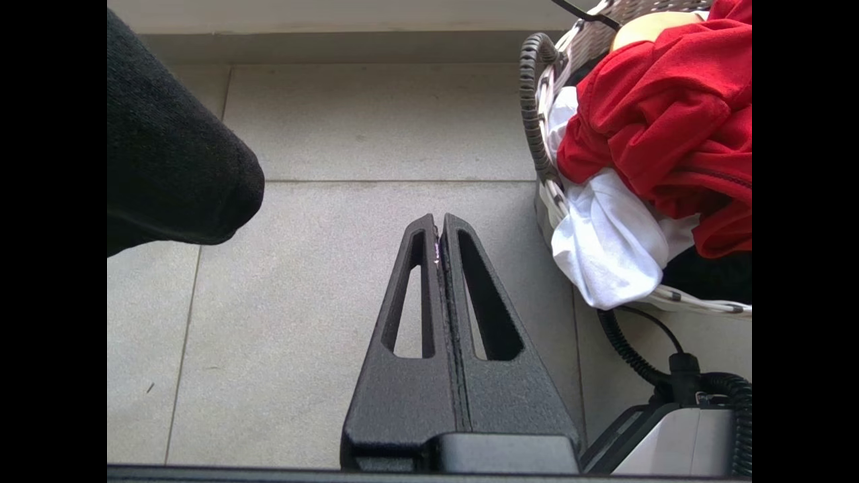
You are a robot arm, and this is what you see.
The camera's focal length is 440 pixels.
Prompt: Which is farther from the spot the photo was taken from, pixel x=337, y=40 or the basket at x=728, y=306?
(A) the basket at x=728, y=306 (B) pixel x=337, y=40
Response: B

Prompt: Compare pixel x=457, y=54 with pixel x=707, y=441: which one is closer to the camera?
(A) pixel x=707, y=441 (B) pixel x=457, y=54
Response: A

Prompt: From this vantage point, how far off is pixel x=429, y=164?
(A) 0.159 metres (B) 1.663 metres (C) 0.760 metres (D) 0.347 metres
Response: C

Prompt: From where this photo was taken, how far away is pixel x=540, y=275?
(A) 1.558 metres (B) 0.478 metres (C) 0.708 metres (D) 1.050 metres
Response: C

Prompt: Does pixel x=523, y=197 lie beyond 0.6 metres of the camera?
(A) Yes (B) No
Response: A

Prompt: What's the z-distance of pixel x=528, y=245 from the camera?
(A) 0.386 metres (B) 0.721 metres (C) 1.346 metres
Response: B

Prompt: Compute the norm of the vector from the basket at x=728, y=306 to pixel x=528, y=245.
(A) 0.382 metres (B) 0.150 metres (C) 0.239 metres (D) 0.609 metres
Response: A

